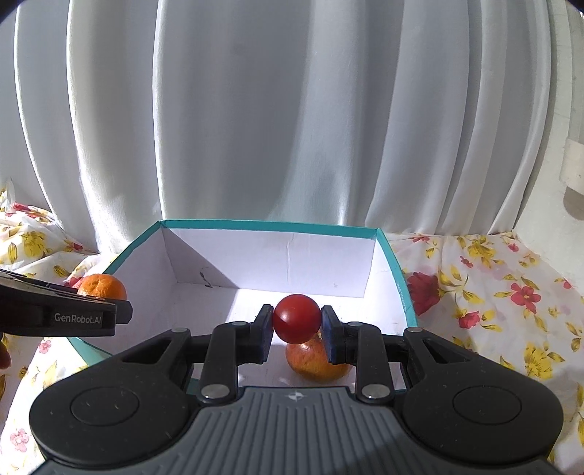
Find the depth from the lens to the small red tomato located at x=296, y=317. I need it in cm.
12.9 cm.
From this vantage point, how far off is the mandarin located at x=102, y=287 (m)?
0.169 m.
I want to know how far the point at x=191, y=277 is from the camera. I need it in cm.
37.0 cm.
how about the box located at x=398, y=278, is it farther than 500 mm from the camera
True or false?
False.
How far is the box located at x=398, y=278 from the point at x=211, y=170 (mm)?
299 mm.
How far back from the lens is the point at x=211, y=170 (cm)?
38.2 cm.
